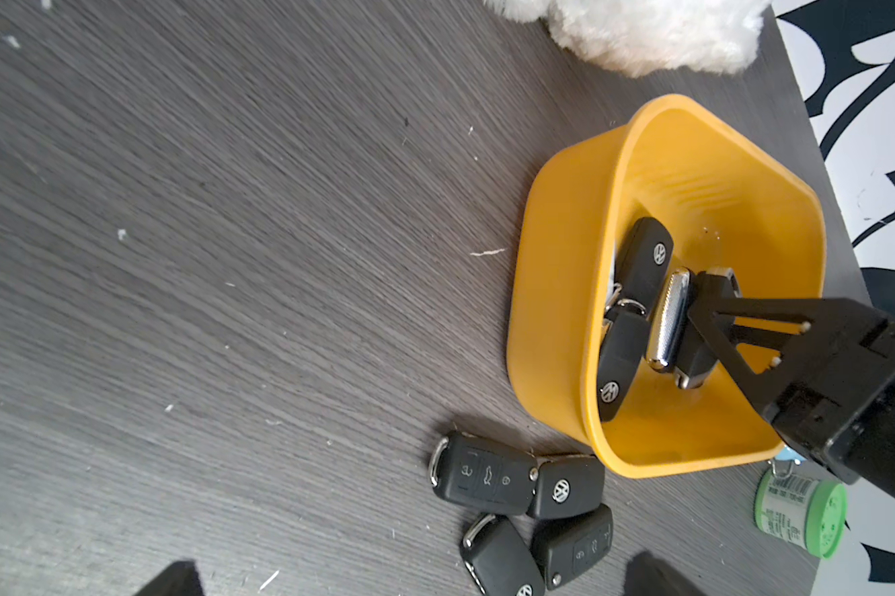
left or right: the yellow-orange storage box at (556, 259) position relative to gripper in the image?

right

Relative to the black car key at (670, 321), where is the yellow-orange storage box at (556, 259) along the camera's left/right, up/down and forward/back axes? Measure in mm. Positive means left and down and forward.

(+104, -25, -88)

